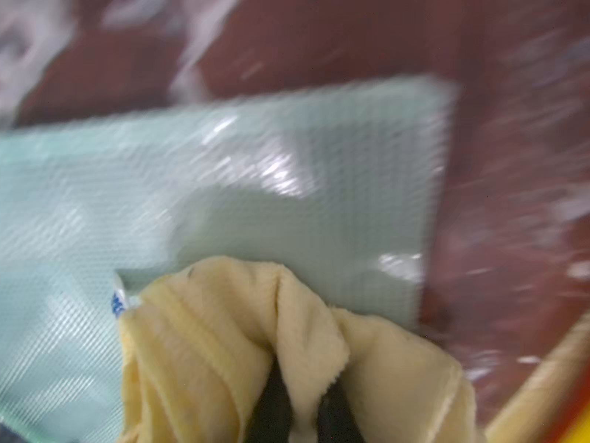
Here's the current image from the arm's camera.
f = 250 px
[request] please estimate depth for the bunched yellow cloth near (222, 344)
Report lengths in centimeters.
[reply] That's 8 centimeters.
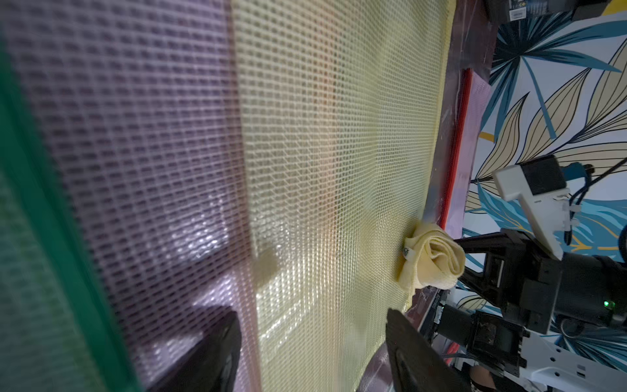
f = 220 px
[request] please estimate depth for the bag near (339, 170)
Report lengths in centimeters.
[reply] That's 13 centimeters.
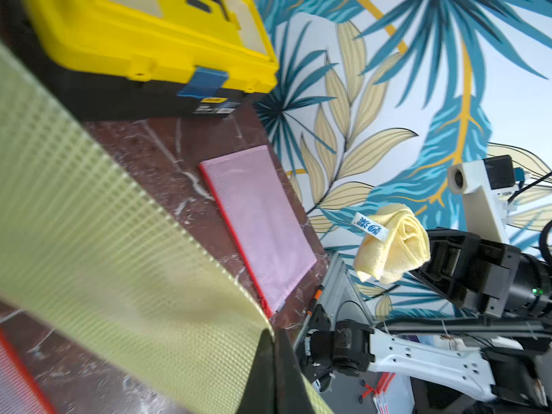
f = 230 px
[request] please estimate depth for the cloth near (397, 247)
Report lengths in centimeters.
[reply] That's 23 centimeters.
